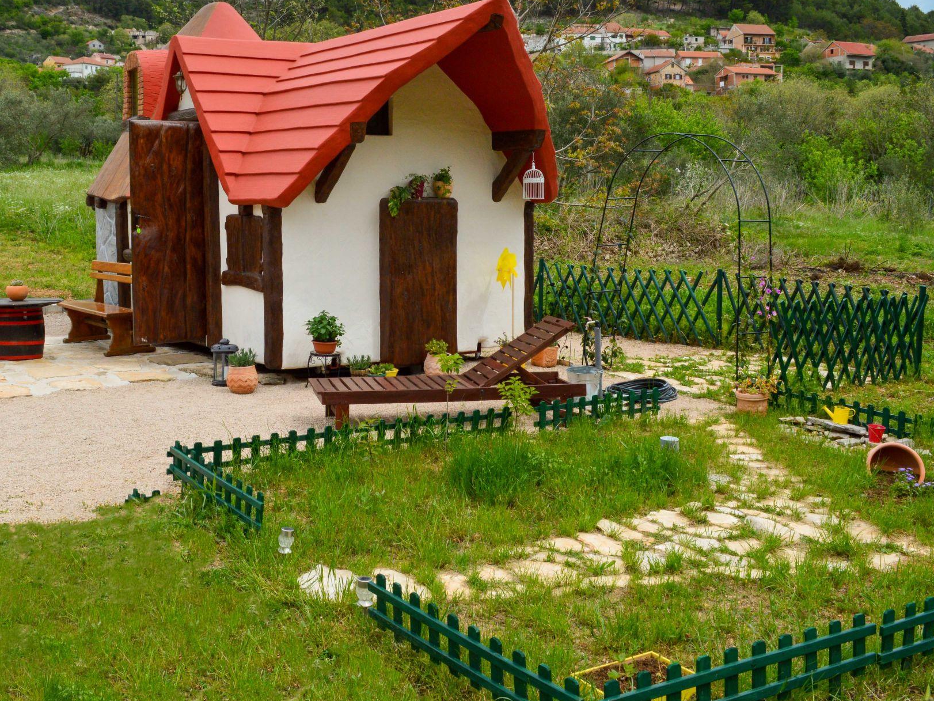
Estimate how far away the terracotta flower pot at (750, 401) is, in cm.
839.1
